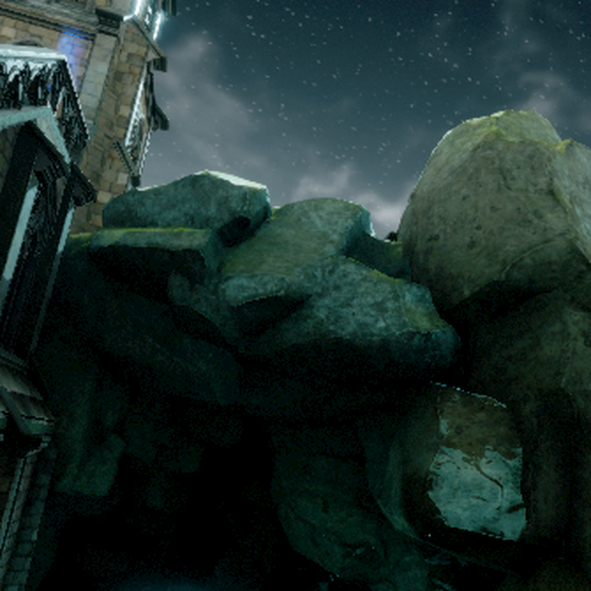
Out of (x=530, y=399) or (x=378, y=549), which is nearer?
(x=530, y=399)

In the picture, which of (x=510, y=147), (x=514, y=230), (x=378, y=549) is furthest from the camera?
(x=378, y=549)

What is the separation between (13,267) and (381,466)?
9.30m

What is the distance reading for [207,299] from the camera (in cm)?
1260

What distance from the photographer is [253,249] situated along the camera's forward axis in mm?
12990

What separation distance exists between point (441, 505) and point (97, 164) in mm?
15878

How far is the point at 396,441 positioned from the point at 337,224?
517 centimetres

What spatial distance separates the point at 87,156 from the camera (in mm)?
19370

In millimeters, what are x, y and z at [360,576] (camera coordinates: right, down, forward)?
(1754, 7521, 14444)

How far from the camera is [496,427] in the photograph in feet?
34.6

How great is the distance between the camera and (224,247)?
1296 cm

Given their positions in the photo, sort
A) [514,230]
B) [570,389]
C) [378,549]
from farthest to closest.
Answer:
[378,549] → [514,230] → [570,389]

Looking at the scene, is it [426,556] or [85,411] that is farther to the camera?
[85,411]

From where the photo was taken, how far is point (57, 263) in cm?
1468

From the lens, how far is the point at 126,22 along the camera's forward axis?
20928 millimetres

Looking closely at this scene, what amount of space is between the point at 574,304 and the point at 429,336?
2.69m

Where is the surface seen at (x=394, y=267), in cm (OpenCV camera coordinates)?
(223, -58, 1276)

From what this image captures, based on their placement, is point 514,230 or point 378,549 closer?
point 514,230

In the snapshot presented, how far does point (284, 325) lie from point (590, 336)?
6.06 meters

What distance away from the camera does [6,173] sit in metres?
11.4

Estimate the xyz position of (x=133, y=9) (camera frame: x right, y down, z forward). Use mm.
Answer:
(-5953, -10389, 21836)

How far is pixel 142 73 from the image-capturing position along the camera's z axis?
2119 cm

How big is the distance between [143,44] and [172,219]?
1128cm
